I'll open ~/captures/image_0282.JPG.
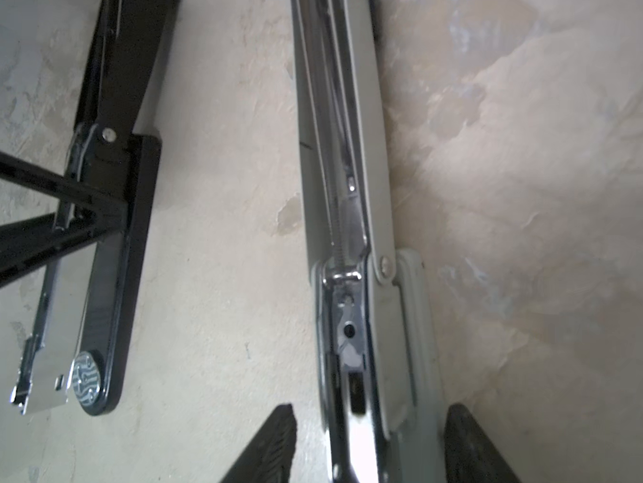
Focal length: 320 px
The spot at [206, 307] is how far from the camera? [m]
0.168 meters

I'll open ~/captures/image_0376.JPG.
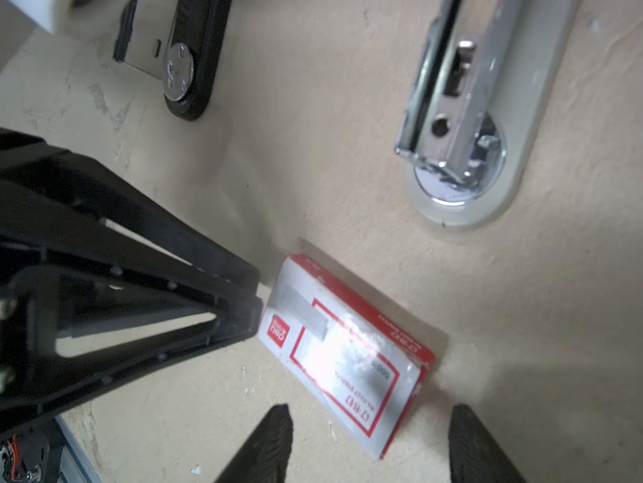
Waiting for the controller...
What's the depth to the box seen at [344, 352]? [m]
0.119 meters

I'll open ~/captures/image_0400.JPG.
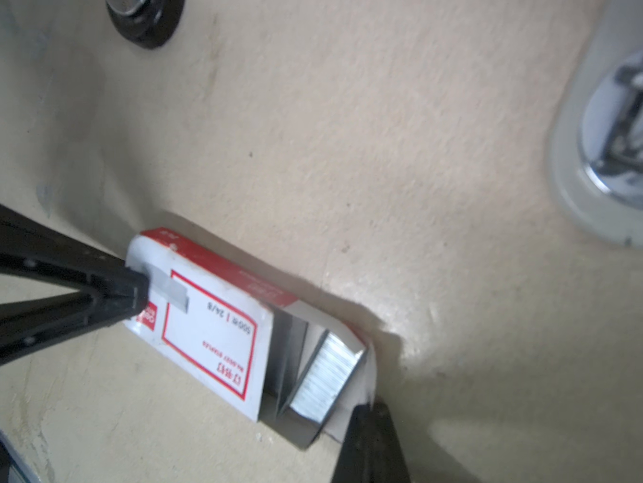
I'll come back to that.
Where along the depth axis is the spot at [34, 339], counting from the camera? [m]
0.122 meters

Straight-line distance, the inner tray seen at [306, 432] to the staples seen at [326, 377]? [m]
0.019 meters

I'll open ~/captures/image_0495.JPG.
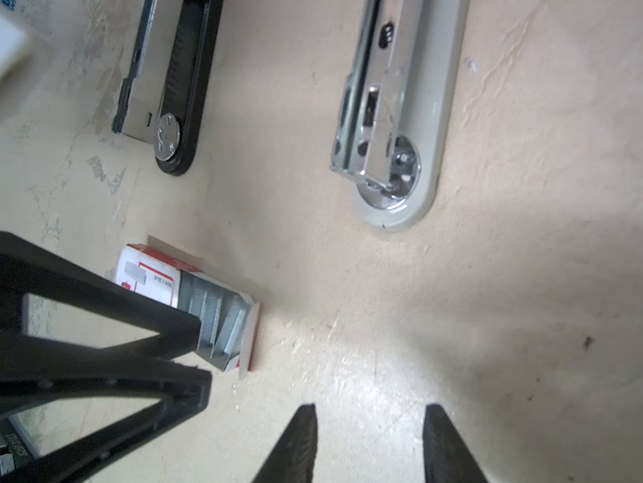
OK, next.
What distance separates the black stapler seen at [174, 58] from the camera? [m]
0.217 meters

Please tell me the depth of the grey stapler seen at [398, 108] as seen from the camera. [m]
0.110 meters

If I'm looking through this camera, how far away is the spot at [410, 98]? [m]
0.129 meters

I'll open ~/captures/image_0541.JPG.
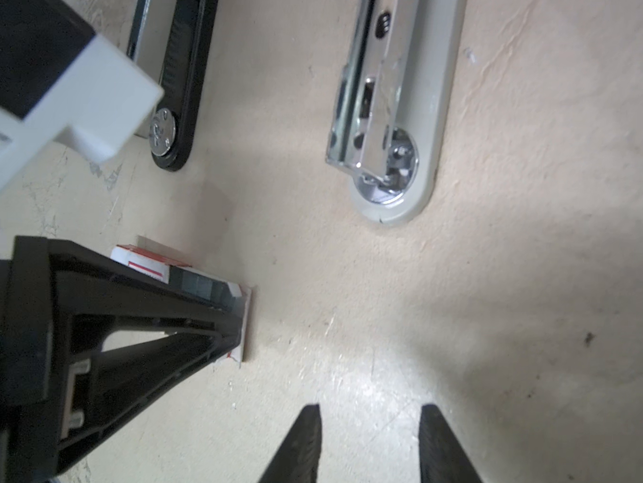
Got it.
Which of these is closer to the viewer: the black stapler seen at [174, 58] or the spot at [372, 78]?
the spot at [372, 78]

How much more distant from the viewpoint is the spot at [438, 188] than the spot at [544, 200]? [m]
0.023 meters

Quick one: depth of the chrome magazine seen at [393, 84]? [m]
0.108 meters

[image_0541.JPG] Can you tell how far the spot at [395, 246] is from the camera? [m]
0.130 meters

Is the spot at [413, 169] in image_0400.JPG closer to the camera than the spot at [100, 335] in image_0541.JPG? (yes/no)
yes

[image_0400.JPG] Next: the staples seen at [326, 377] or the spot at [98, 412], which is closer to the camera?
the staples seen at [326, 377]

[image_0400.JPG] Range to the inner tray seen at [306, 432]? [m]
0.101 meters

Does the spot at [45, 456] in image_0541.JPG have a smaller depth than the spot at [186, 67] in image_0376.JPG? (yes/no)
yes

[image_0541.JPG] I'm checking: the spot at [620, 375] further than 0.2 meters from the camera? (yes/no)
no

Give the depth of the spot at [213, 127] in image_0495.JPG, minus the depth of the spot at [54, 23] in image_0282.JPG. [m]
-0.078 meters

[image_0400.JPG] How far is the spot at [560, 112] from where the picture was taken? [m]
0.064 meters

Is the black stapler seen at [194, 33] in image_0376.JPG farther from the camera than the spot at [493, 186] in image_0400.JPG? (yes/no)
yes

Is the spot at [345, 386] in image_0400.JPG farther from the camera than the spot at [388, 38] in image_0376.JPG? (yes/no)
no

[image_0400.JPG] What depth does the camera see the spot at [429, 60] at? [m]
0.079 meters

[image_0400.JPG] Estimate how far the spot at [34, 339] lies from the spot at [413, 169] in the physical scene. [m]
0.133 meters

